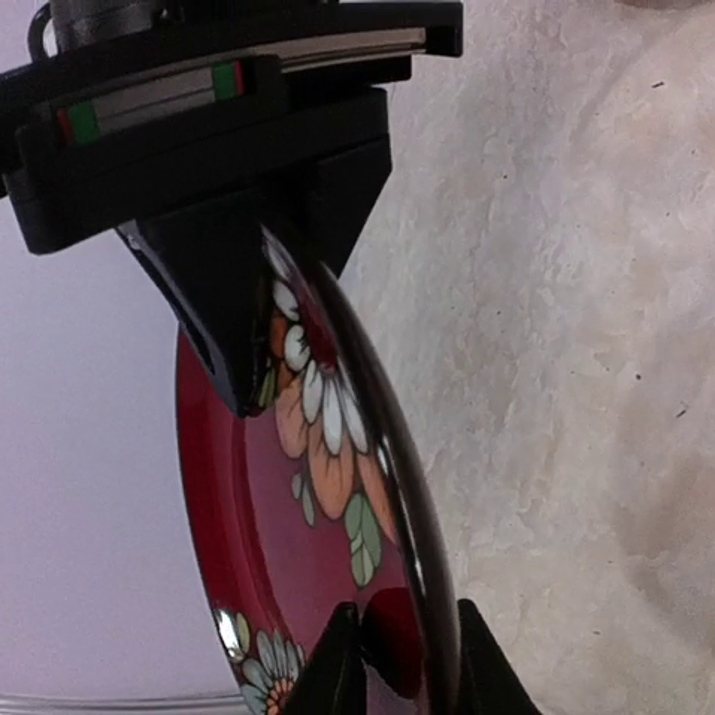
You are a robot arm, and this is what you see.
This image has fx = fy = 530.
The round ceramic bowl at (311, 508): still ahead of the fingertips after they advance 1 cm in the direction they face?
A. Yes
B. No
A. Yes
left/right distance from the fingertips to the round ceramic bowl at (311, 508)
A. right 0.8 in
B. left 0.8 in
B. left 0.8 in
